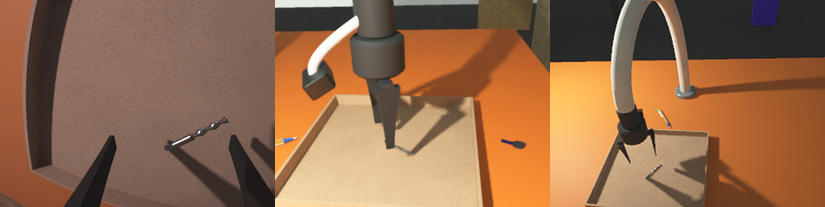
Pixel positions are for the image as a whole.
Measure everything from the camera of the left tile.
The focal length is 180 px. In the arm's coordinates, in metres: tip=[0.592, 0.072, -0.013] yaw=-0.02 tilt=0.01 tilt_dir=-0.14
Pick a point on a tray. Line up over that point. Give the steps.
Tray: at (181, 89)
Spot straight below the gripper: (171, 108)
Offset right in the image ≈ 0.009 m
Offset up in the image ≈ 0.017 m
Image right, in the arm's axes = (cos(yaw), sin(yaw)) = (cos(-0.02), sin(-0.02)) = (1.000, -0.020)
Image up, in the arm's axes = (-sin(yaw), cos(yaw)) = (0.020, 1.000)
Move = offset right · image right + offset up · image up = 0.009 · (1.000, -0.020) + 0.017 · (0.020, 1.000) = (0.009, 0.017) m
New position = tip + move = (0.592, 0.072) + (0.009, 0.017) = (0.601, 0.089) m
Length of the move = √(0.009² + 0.017²) = 0.019 m
Lined up already (within 0.02 m)? 0.019 < 0.02, so yes
